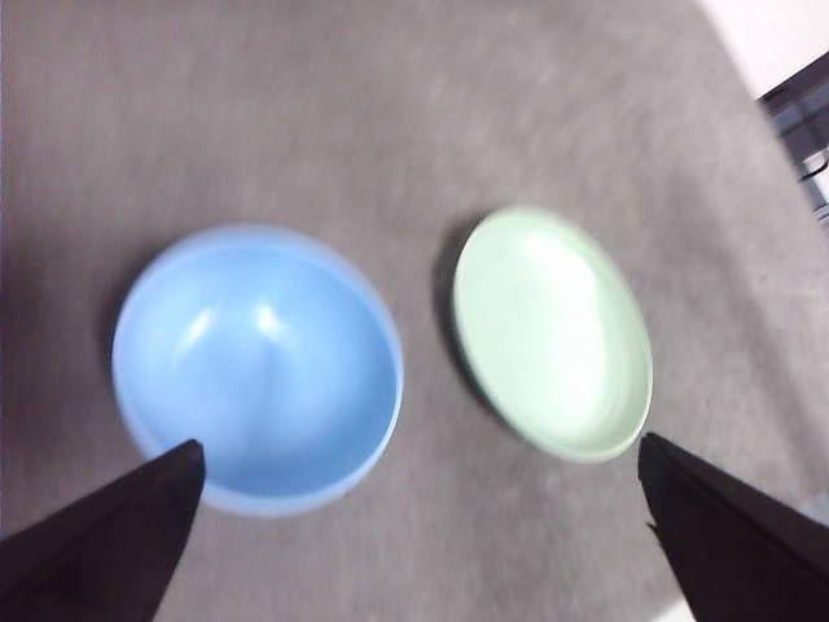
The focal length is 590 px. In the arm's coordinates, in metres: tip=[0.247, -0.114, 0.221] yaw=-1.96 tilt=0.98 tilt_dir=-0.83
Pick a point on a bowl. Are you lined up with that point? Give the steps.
Bowl: pixel (257, 369)
Going straight down, the gripper lands at: (194, 552)
Gap right in the image ≈ 0.016 m
Gap up in the image ≈ 0.095 m
Image right, in the arm's axes = (cos(yaw), sin(yaw)) = (cos(-1.96), sin(-1.96)) = (-0.379, -0.925)
Image up, in the arm's axes = (-sin(yaw), cos(yaw)) = (0.925, -0.379)
Move = gap right · image right + gap up · image up = 0.016 · (-0.379, -0.925) + 0.095 · (0.925, -0.379) = (0.082, -0.051) m
Target = tip + move = (0.247, -0.114) + (0.082, -0.051) = (0.329, -0.165) m
Length of the move = √(0.082² + (-0.051)²) = 0.097 m
Lined up (within 0.02 m)? 0.097 ≥ 0.02, so no
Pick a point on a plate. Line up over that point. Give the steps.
Plate: pixel (551, 333)
Going straight down, the gripper lands at: (194, 552)
Gap right in the image ≈ 0.241 m
Gap up in the image ≈ 0.172 m
Image right, in the arm's axes = (cos(yaw), sin(yaw)) = (cos(-1.96), sin(-1.96)) = (-0.379, -0.925)
Image up, in the arm's axes = (-sin(yaw), cos(yaw)) = (0.925, -0.379)
Move = gap right · image right + gap up · image up = 0.241 · (-0.379, -0.925) + 0.172 · (0.925, -0.379) = (0.068, -0.288) m
Target = tip + move = (0.247, -0.114) + (0.068, -0.288) = (0.315, -0.402) m
Length of the move = √(0.068² + (-0.288)²) = 0.296 m
Lined up to begin with (within 0.02 m)? 0.296 ≥ 0.02, so no
